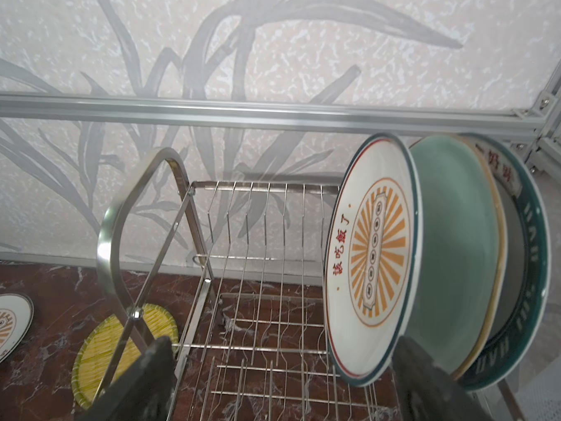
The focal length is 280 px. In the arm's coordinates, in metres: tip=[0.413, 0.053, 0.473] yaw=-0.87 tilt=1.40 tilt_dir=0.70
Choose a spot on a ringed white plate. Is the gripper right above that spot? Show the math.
Ringed white plate: pixel (371, 270)
Spot straight below the gripper: below the image
Error right in the image ≈ 0.084 m
Error up in the image ≈ 0.115 m
Image right, in the arm's axes = (cos(yaw), sin(yaw)) = (cos(-0.87), sin(-0.87)) = (0.645, -0.764)
Image up, in the arm's axes = (-sin(yaw), cos(yaw)) = (0.764, 0.645)
Move = error right × image right + error up × image up = 0.084 × (0.645, -0.764) + 0.115 × (0.764, 0.645) = (0.142, 0.010) m
Target = tip + move = (0.413, 0.053) + (0.142, 0.010) = (0.555, 0.063) m
Length of the move = √(0.142² + 0.010²) = 0.142 m
Lined up (within 0.02 m)? 0.142 ≥ 0.02, so no
